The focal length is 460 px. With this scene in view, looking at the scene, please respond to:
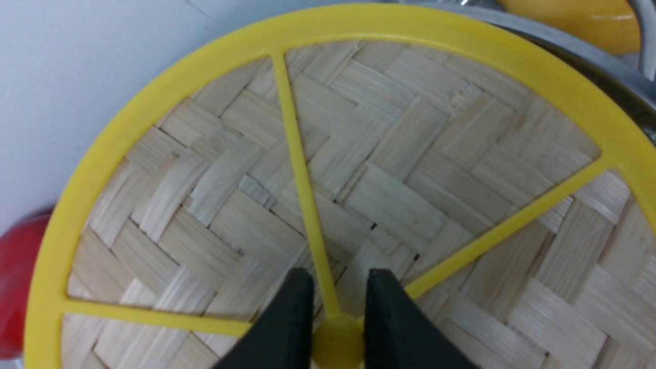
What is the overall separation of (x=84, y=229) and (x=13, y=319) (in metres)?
0.092

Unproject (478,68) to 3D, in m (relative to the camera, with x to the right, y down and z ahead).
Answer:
(0.048, -0.040, 0.151)

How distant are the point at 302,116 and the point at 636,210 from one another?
103 mm

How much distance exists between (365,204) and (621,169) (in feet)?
0.243

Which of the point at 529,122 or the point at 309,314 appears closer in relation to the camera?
the point at 309,314

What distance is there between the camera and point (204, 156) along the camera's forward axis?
0.153 meters

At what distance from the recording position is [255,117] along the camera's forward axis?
15.7 cm

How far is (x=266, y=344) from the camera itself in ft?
0.265

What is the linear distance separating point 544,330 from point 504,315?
1.0 cm

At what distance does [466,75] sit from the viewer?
0.151m

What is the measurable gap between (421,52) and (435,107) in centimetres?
2.1

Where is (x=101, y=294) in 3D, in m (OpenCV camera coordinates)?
(-0.072, 0.033, 0.147)

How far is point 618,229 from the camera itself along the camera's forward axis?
0.423 feet

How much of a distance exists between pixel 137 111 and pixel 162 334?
0.251 ft

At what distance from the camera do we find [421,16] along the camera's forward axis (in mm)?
160

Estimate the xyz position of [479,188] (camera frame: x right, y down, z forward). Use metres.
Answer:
(0.044, -0.001, 0.137)

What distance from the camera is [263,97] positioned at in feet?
0.523

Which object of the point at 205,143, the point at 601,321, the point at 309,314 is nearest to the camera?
the point at 309,314

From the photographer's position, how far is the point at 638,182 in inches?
5.19

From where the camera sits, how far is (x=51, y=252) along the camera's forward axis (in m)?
0.153

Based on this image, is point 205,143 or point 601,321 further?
point 205,143

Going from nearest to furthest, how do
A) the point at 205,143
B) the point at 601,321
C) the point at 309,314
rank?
the point at 309,314 < the point at 601,321 < the point at 205,143
